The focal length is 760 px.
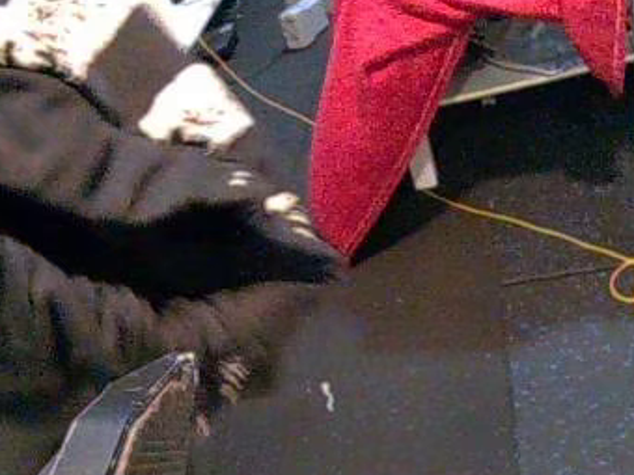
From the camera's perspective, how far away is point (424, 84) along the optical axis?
1.143m

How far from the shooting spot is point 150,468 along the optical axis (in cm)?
8.8

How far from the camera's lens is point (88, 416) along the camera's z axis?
3.49 inches

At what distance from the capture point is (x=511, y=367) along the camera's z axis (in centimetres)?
106.1

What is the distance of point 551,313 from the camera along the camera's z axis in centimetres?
111.0

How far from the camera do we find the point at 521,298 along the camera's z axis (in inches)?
45.47

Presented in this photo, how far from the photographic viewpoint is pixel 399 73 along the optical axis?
113.7 cm

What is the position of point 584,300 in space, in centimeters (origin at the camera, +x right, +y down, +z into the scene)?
(40.2, 9.4, 110.6)

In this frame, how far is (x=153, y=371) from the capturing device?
0.104 m

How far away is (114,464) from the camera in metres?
0.081

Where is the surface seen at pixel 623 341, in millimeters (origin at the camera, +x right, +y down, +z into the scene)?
(429, 145, 1025)
